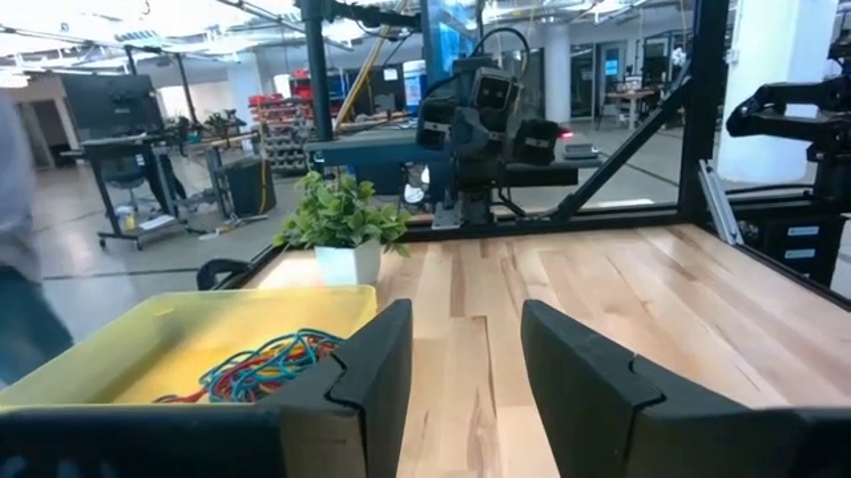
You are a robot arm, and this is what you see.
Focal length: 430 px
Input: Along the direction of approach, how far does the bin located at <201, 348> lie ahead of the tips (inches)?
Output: ~9.9 in
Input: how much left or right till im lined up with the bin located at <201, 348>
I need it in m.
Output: left by 0.229 m
